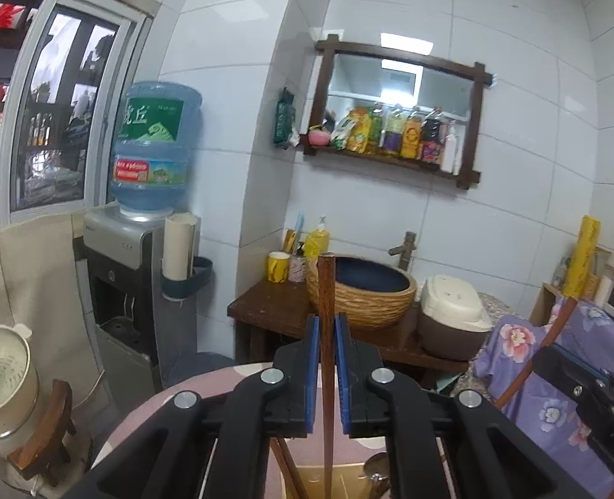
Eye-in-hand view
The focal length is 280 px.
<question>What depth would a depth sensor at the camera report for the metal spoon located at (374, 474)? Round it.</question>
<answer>24 centimeters.</answer>
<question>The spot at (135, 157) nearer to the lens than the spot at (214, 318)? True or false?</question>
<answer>True.</answer>
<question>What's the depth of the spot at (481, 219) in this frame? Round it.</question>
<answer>104 centimeters.</answer>
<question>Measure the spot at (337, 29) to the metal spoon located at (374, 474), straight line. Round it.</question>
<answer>150 centimeters.</answer>
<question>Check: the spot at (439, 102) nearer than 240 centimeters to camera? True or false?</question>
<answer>True.</answer>
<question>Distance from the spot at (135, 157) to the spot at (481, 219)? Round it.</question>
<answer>131 centimeters.</answer>
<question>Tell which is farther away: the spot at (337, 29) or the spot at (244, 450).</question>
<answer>The spot at (337, 29).</answer>
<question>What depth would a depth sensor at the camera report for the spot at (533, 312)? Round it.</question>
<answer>103 centimeters.</answer>
